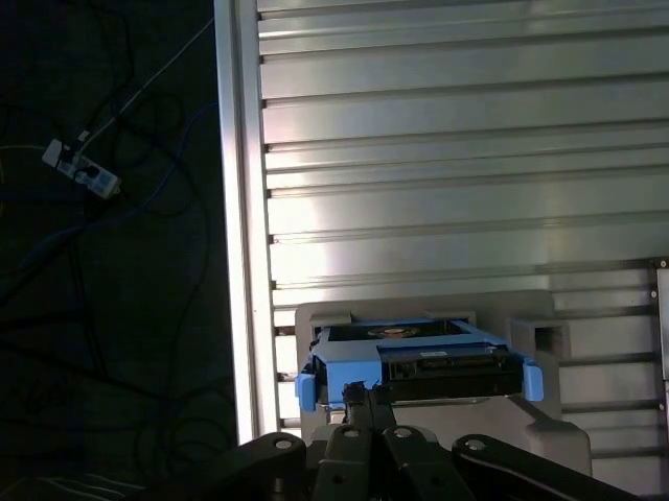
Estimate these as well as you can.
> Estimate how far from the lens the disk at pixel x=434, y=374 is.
about 19.8 cm
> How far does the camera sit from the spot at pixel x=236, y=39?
about 36.6 cm
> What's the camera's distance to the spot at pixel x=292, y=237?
about 35.9 cm
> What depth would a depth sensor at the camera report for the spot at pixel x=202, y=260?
about 116.9 cm
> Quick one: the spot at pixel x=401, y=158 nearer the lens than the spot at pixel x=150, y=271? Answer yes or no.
yes
